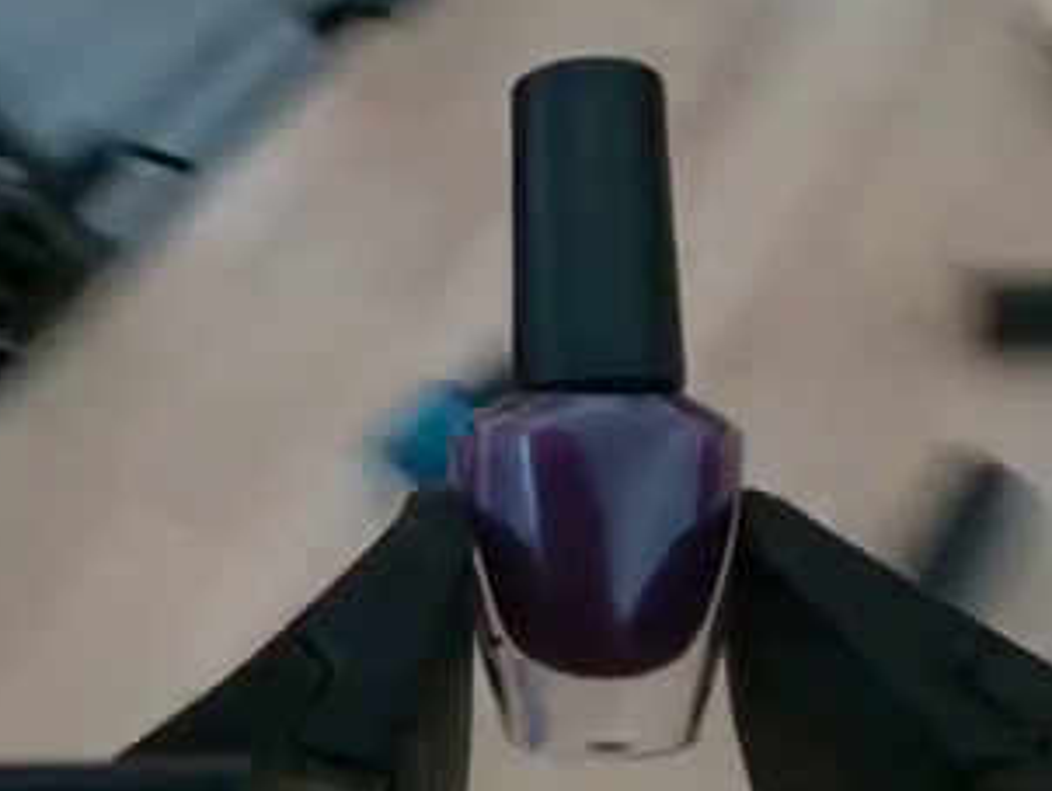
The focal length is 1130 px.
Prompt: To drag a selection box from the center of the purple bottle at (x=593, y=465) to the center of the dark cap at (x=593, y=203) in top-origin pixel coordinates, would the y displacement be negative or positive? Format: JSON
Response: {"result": "negative"}

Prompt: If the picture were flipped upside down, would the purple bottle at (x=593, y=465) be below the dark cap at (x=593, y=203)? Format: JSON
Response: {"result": "no"}

